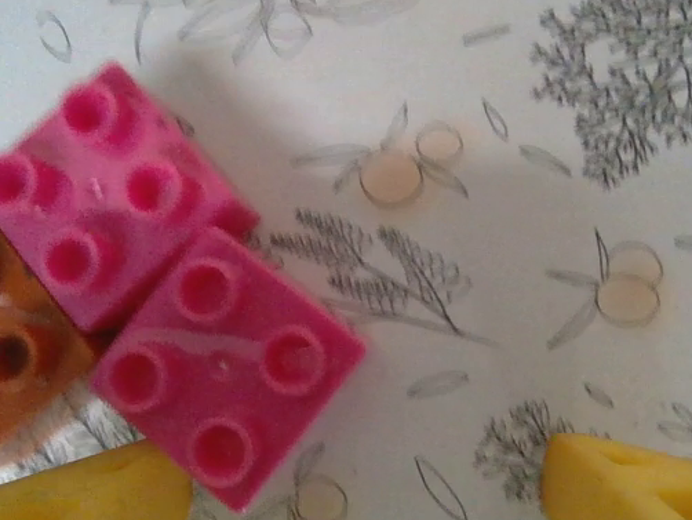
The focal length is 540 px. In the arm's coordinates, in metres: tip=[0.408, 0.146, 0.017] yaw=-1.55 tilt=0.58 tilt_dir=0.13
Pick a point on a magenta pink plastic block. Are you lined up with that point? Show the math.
Magenta pink plastic block: pixel (228, 367)
Where the gripper would land: (370, 457)
Offset right in the image ≈ -0.020 m
Offset up in the image ≈ 0.017 m
Image right, in the arm's axes = (cos(yaw), sin(yaw)) = (cos(-1.55), sin(-1.55)) = (0.021, -1.000)
Image up, in the arm's axes = (-sin(yaw), cos(yaw)) = (1.000, 0.021)
Move = offset right × image right + offset up × image up = -0.020 × (0.021, -1.000) + 0.017 × (1.000, 0.021) = (0.017, 0.020) m
Goal = tip + move = (0.408, 0.146) + (0.017, 0.020) = (0.425, 0.166) m
Length of the move = √(0.017² + 0.020²) = 0.026 m
Lined up (within 0.02 m)? 0.026 ≥ 0.02, so no
